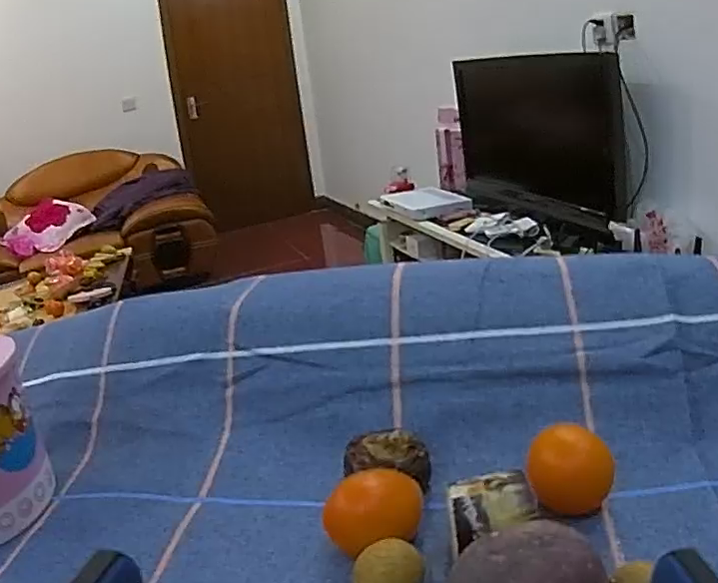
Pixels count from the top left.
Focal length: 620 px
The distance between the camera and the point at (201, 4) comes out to three hundred eighty-seven centimetres.
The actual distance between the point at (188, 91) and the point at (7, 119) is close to one hundred twenty-seven centimetres.
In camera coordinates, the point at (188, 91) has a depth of three hundred ninety-nine centimetres.
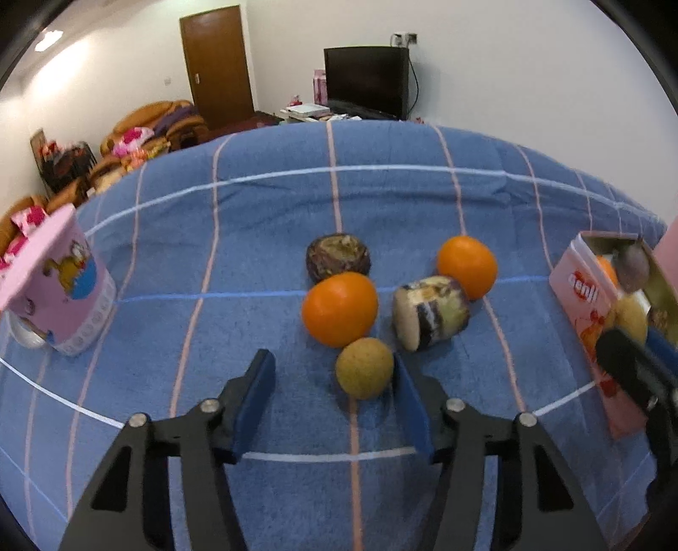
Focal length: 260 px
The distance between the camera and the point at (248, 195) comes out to seventeen centimetres.
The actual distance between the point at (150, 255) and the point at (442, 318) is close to twenty-two centimetres.
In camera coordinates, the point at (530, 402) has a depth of ten centimetres.
